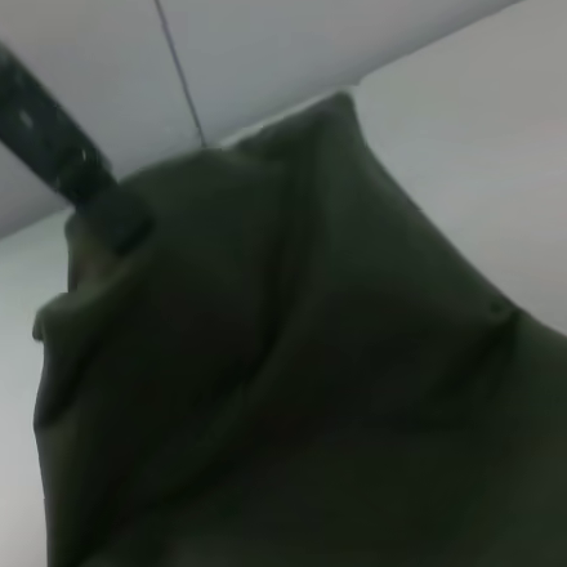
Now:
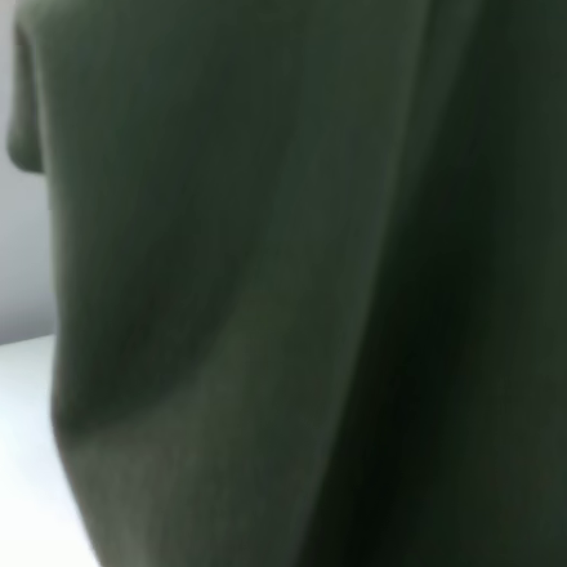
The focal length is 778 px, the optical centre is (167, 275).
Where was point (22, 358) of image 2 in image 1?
out of view
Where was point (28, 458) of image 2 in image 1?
out of view
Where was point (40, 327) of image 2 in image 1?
out of view
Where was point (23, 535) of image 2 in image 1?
out of view
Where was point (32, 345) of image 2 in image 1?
out of view
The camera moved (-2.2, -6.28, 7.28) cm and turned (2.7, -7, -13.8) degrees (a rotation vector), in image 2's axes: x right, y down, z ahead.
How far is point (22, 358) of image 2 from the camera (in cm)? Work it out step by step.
Same point in image 1: out of view, so can't triangulate
Depth: about 63.4 cm
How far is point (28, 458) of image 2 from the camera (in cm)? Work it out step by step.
Same point in image 1: out of view, so can't triangulate
Depth: about 49.4 cm
